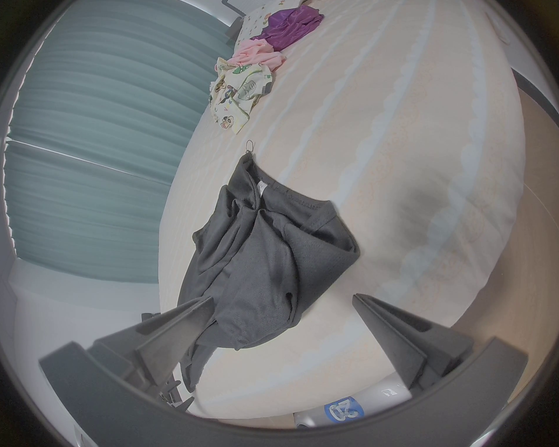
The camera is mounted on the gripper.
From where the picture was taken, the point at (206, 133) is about 55 cm away.
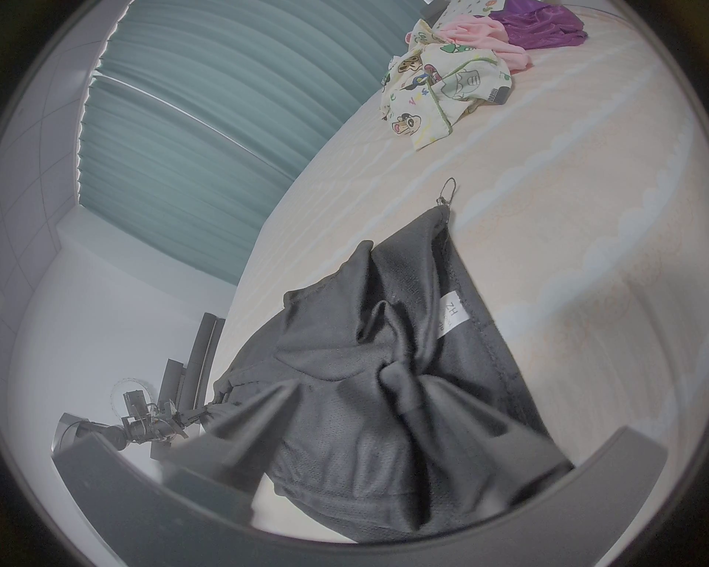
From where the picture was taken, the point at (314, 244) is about 30 cm away.
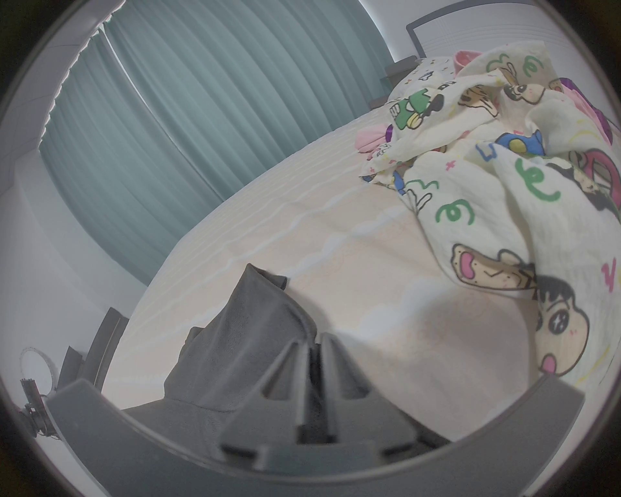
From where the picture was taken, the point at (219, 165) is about 107 cm away.
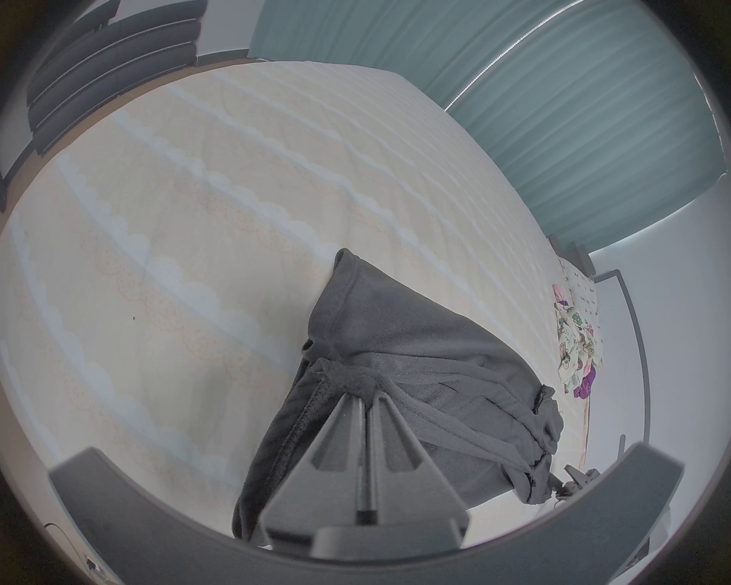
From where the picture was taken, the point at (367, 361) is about 12 cm away.
